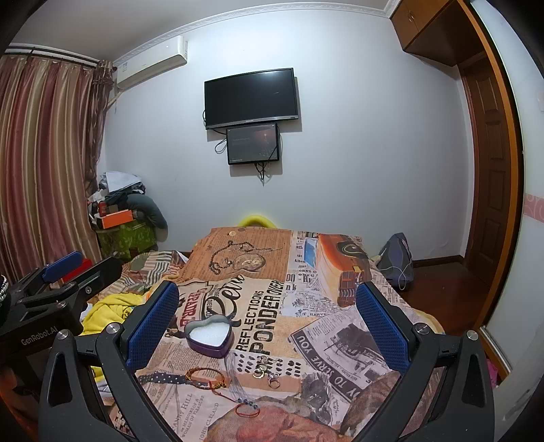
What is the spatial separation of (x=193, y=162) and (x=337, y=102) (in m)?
1.28

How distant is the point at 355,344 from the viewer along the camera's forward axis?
34.3 cm

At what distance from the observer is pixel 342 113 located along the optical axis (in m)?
1.39

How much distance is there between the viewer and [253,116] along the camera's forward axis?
1.43 m

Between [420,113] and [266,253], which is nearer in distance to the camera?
[266,253]

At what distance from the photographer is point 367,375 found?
0.24 metres

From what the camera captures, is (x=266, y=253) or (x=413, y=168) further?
(x=413, y=168)

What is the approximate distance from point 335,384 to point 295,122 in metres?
1.60

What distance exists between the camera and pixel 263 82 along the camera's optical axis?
1345mm

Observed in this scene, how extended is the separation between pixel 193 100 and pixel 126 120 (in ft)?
2.77

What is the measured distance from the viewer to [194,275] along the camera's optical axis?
0.74m

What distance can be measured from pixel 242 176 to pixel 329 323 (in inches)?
55.53

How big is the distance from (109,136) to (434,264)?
368.2cm

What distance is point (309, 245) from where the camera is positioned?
902mm

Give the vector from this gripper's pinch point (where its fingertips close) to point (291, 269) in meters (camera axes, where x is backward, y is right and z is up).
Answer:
(-0.644, 0.097, -0.128)

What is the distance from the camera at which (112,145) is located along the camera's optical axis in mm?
1742

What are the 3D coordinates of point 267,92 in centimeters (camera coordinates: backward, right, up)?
(-136.4, 2.1, 100.7)

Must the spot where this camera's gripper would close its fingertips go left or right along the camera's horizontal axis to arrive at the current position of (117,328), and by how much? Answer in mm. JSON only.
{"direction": "left", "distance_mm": 65}

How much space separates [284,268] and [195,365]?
520mm

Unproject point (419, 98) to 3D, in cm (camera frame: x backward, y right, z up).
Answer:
(-120.2, 134.7, 110.6)

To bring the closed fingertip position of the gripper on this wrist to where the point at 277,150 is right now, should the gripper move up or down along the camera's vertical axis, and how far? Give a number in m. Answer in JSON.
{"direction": "up", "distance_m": 0.590}

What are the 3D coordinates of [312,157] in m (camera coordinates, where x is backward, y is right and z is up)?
(-1.518, 0.361, 0.516)

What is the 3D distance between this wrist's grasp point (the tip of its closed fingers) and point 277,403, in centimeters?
27.2

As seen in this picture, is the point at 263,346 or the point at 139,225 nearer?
the point at 263,346

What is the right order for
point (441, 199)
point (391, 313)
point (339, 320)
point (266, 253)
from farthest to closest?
point (441, 199)
point (266, 253)
point (339, 320)
point (391, 313)

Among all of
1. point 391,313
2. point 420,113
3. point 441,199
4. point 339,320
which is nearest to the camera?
point 391,313

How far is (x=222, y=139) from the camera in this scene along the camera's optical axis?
1.58 m
